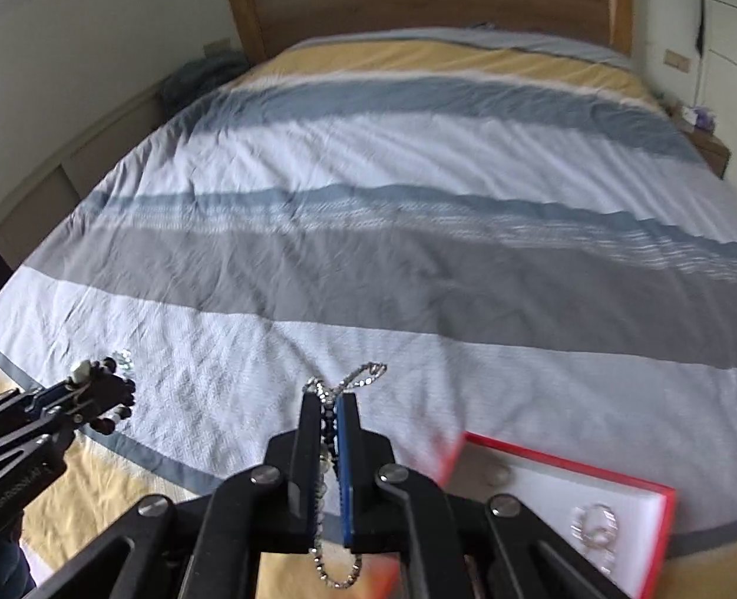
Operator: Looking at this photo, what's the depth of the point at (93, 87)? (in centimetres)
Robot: It's about 102.9 centimetres away.
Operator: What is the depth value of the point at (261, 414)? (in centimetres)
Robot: It's about 30.7 centimetres away.
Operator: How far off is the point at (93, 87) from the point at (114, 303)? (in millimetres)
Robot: Around 1380 millimetres, point to point.
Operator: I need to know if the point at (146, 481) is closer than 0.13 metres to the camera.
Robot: no
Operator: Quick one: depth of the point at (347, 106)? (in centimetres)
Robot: Estimated at 81.5 centimetres.
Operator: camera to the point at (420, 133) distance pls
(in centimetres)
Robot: Somewhere near 65.7 centimetres.
